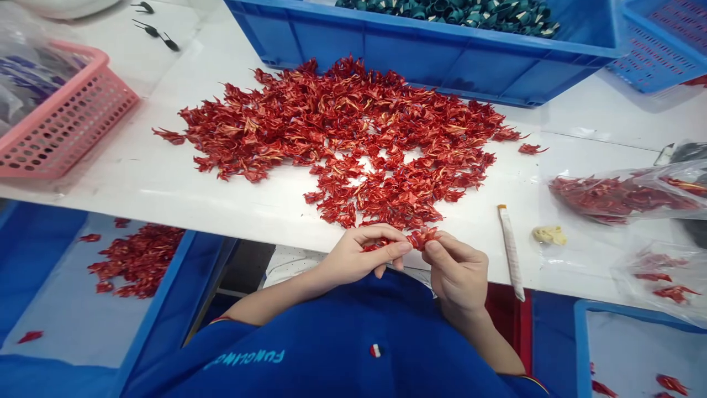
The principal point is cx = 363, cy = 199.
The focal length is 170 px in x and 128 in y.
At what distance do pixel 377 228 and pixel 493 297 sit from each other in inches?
19.22

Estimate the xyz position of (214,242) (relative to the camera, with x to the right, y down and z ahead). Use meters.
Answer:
(-0.386, 0.146, 0.447)

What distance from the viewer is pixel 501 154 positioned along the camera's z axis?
1.077 ft

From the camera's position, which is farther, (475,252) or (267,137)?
(267,137)

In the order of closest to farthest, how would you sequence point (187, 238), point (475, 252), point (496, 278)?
point (475, 252) → point (496, 278) → point (187, 238)

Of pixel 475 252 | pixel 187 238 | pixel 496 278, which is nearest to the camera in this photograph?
pixel 475 252

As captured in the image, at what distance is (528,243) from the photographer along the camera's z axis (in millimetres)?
284

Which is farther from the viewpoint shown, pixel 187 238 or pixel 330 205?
pixel 187 238

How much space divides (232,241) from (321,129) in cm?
46.3

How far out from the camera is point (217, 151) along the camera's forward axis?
10.91 inches

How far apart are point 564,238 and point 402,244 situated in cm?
27.9

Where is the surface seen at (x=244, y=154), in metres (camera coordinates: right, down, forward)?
(-0.201, -0.103, 0.293)

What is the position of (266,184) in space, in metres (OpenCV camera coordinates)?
(-0.166, -0.036, 0.297)

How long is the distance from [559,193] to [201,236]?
2.422ft

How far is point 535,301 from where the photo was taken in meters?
0.35

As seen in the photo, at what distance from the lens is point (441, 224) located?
28.7 cm

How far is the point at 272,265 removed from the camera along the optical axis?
0.36m

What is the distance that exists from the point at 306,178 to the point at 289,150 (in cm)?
6.4

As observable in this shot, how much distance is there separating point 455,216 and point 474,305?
16.3 cm

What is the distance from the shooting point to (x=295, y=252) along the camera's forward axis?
0.35 meters

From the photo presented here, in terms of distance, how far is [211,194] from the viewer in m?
0.29

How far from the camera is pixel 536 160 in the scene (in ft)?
1.08
